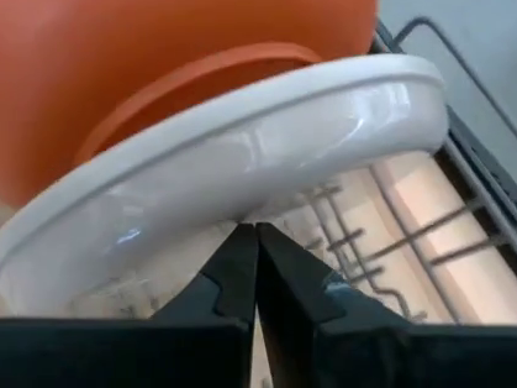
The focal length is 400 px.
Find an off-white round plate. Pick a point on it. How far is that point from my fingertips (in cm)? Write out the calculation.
Where the fingertips would meet: at (256, 236), depth ≈ 10.9 cm
Off-white round plate: at (347, 111), depth ≈ 9.4 cm
Forward = object depth − fingertip depth = 9.4 − 10.9 = -1.5 cm
Right of the fingertips ≈ 2.0 cm
Down from the fingertips ≈ -3.2 cm
Total distance = √(forward² + right² + down²) = √((-1.5)² + 2.0² + (-3.2)²) = 4.1 cm
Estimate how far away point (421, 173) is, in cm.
33.4
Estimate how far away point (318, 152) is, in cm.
9.2
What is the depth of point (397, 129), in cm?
9.9
